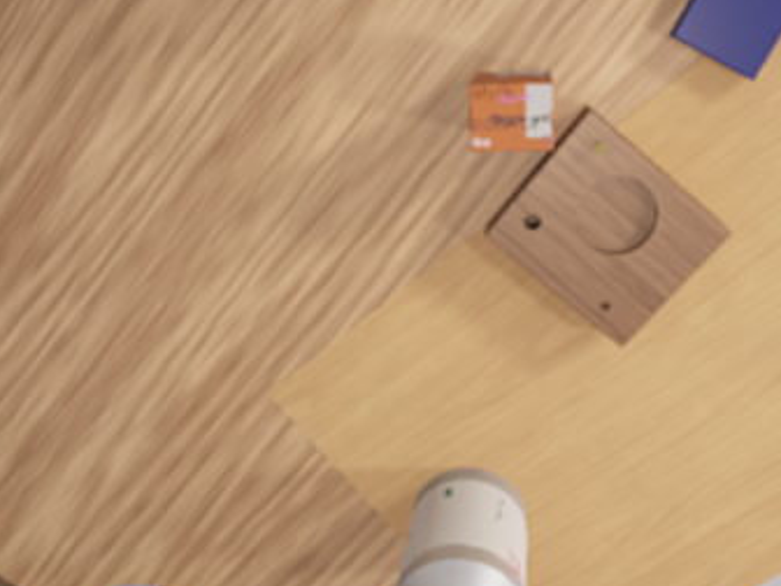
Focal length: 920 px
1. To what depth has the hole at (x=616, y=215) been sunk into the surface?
Approx. 6 millimetres
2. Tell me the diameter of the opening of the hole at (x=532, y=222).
Approx. 8 millimetres
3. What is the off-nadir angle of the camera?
Approx. 19 deg
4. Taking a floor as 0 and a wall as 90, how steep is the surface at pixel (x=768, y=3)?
Approx. 0 deg
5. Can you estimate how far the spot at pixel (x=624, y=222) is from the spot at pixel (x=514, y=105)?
Approx. 89 millimetres
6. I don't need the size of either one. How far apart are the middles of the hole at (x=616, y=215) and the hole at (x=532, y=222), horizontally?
Approx. 40 millimetres
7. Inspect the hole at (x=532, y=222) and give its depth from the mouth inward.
Approx. 16 millimetres
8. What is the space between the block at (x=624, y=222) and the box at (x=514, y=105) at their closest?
Approx. 6 millimetres
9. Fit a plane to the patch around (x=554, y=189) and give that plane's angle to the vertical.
Approx. 90 deg
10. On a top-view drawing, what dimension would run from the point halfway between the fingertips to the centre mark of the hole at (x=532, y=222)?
Approx. 41 millimetres
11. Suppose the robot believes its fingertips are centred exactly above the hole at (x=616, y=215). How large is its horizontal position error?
Approx. 59 millimetres
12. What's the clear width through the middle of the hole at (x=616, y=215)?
Approx. 38 millimetres
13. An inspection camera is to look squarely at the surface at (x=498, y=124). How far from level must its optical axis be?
Approx. 90 deg
